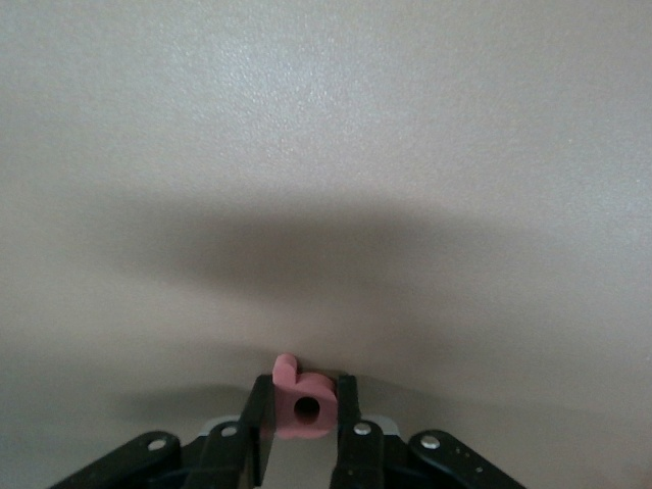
depth of the spot at pixel (238, 421): 0.123 meters
measured distance the spot at pixel (554, 441) to the spot at pixel (150, 85): 0.213 meters
closest between the spot at pixel (422, 461) and the spot at pixel (117, 125): the spot at pixel (422, 461)
camera depth of the spot at pixel (150, 85): 0.132 meters
farther object (the spot at pixel (371, 85) | the spot at pixel (554, 441)): the spot at pixel (554, 441)
the spot at pixel (423, 348) range from camera: 0.156 meters
real distance the spot at pixel (371, 85) to the spot at pixel (238, 421): 0.119 meters
true distance the spot at pixel (423, 348) to the spot at pixel (117, 125): 0.139 meters
